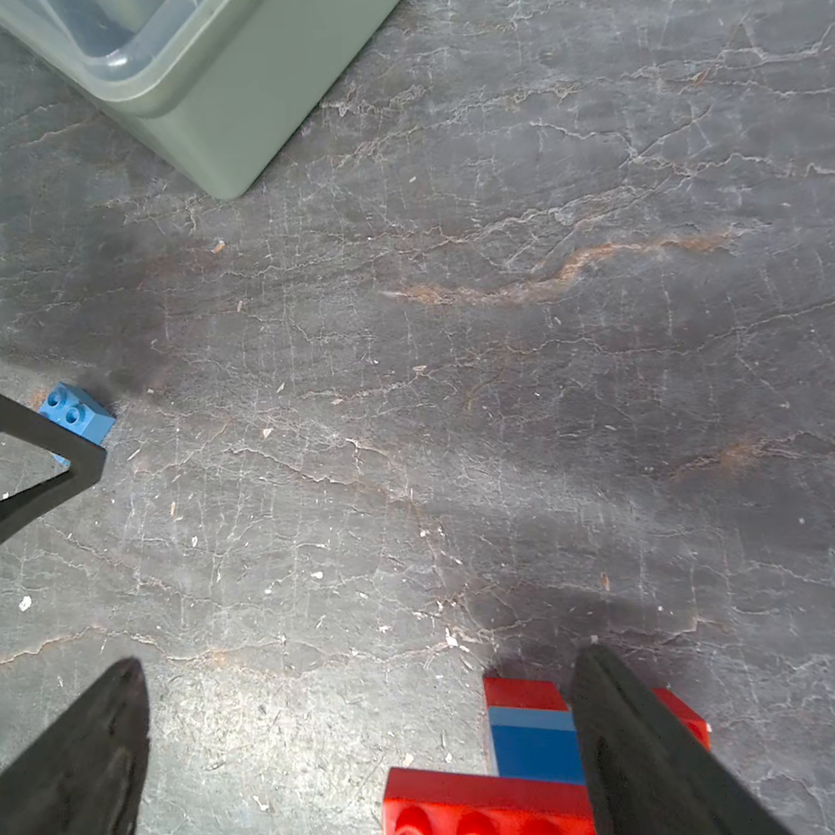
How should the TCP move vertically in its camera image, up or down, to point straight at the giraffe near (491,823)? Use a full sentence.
To face the giraffe near (491,823) head-on, the arm should shift in its camera frame down.
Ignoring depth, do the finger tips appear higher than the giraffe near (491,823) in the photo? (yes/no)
Yes.
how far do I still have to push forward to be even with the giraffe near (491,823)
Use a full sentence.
Only counting the approach direction, the giraffe near (491,823) is forward of the fingertip plane by 0.5 inches.
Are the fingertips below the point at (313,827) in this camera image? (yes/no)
No.
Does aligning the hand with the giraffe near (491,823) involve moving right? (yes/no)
Yes
